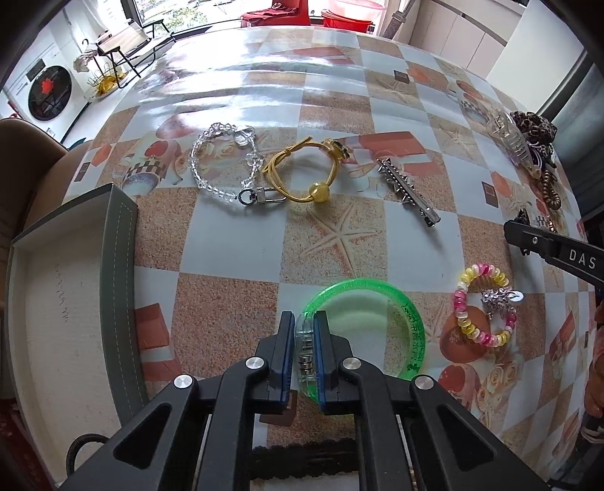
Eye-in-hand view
### Assess if the table at [339, 94] is at a larger distance from the camera than the spot at pixel [384, 231]. Format: JSON
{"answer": true}

### What distance is the spot at pixel [390, 236] from the camera at? I need it in inches. Format: JSON
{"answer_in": 5.8}

### Estimate depth: the spot at pixel [425, 258]. I need it in inches. Format: JSON
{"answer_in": 5.7}

### Distance of the spot at pixel [378, 261] from the lens? I need it in inches. Format: JSON
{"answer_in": 5.6}

### Next, the distance between the spot at pixel [501, 311] and the table at [339, 94]. I need it in inches. Format: JSON
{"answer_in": 9.7}

### Camera-to-spot at pixel [501, 311] range? I need it in inches. Format: JSON
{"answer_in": 5.3}

### Please give distance of the spot at pixel [384, 231] from the spot at pixel [253, 252]. I need it in inches. Format: JSON
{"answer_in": 3.4}

